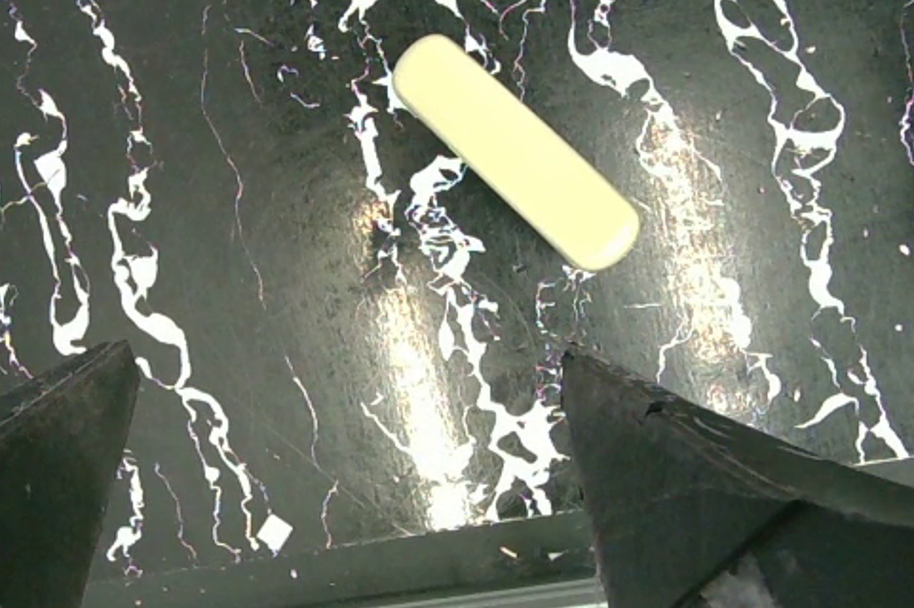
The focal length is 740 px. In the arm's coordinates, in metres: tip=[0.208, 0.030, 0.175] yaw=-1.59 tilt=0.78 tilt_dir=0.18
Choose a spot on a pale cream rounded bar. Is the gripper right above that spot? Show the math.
Pale cream rounded bar: at (515, 152)
Going straight down, the gripper lands at: (420, 270)
Error right in the picture: about 0.036 m
Error up in the picture: about 0.047 m
Picture right, in the arm's axes = (cos(yaw), sin(yaw)) = (cos(-1.59), sin(-1.59)) = (-0.019, -1.000)
Picture up, in the arm's axes = (-sin(yaw), cos(yaw)) = (1.000, -0.019)
Move = error right * picture right + error up * picture up = 0.036 * (-0.019, -1.000) + 0.047 * (1.000, -0.019) = (0.046, -0.037) m
Target = tip + move = (0.208, 0.030) + (0.046, -0.037) = (0.254, -0.007) m
Distance to move = sqrt(0.046^2 + (-0.037)^2) = 0.059 m
Lined up (within 0.02 m)? 0.059 >= 0.02, so no
